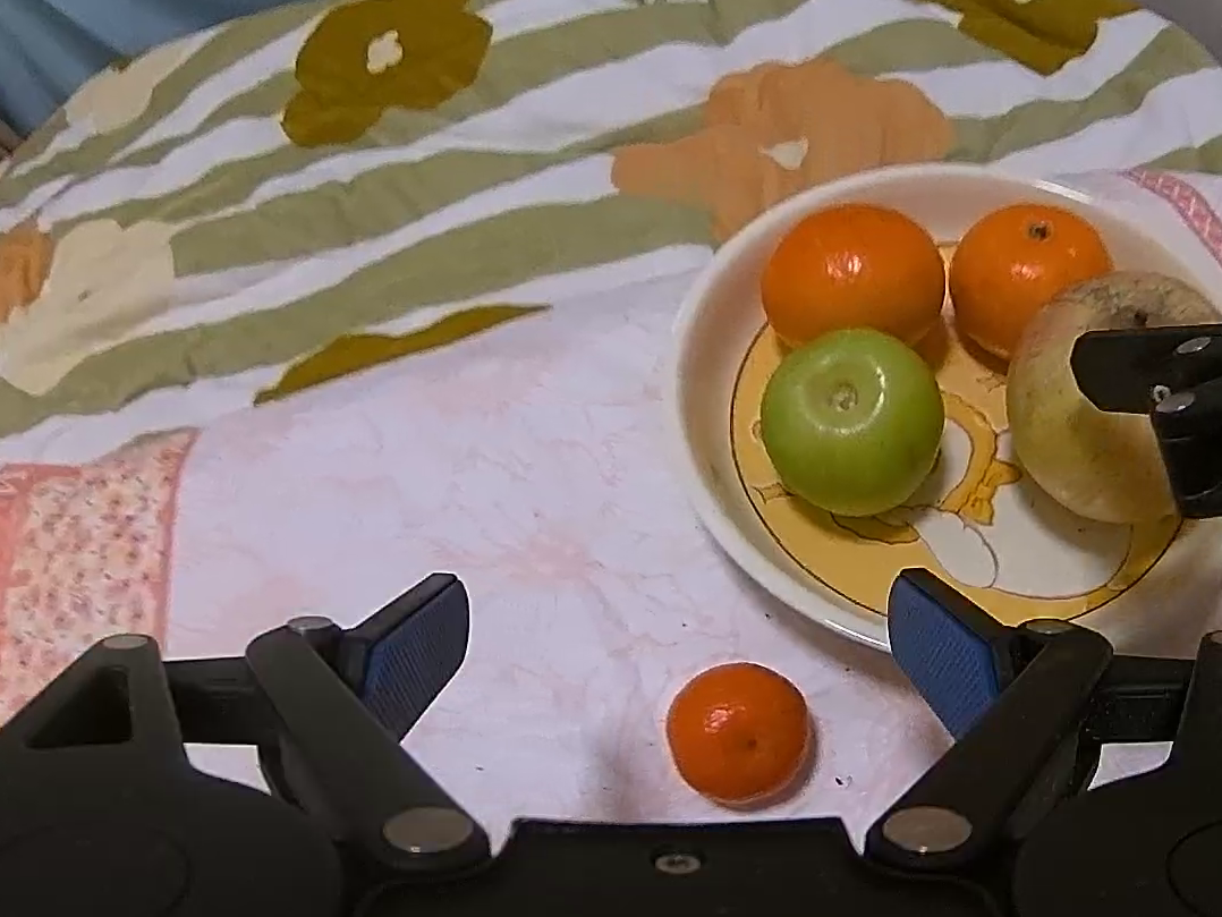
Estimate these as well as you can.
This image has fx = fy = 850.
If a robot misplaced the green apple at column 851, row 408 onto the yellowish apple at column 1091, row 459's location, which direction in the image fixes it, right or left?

Left.

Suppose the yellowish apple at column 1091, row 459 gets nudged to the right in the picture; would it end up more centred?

No.

